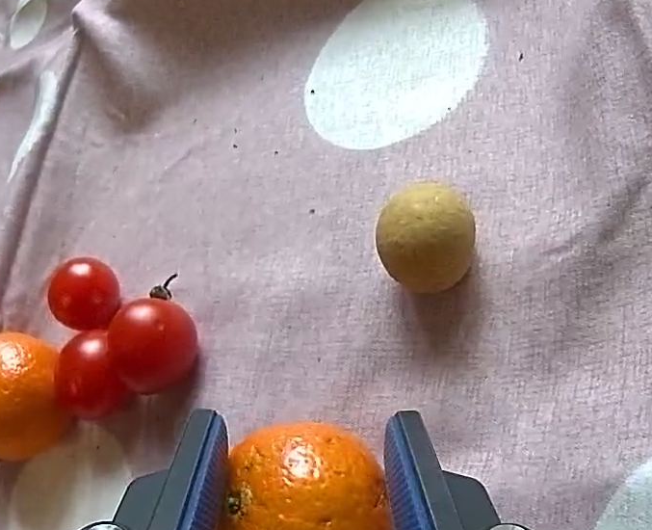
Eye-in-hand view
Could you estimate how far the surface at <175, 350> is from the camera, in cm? The surface at <175, 350> sits about 17.3 cm away.
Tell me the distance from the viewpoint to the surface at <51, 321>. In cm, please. 22.8 cm.
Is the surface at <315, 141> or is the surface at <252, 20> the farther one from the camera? The surface at <252, 20>, by depth.
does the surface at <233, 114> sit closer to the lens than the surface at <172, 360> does No.
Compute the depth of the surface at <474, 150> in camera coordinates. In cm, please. 16.6 cm.
